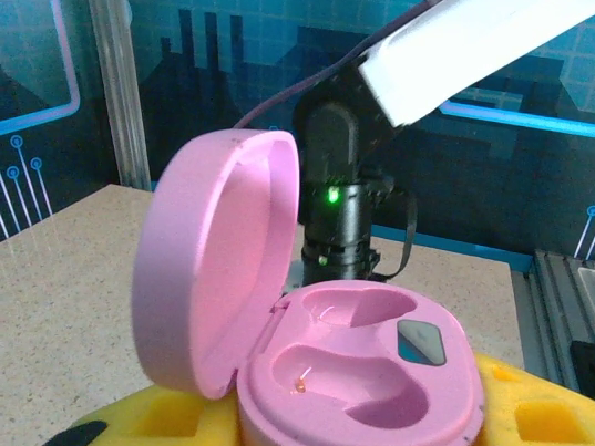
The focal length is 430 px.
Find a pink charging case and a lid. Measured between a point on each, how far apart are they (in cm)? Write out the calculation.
Pink charging case: pixel (352, 373), depth ≈ 7.6 cm
Lid: pixel (213, 259), depth ≈ 7.9 cm
Gap in the image plane ≈ 3.2 cm
Depth gap = 7.9 − 7.6 = 0.3 cm
Distance = √(gap in the image plane² + depth gap²) = √(3.2² + 0.3²) = 3.2 cm
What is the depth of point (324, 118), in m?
0.280
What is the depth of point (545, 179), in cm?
64.4
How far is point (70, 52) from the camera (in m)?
0.639
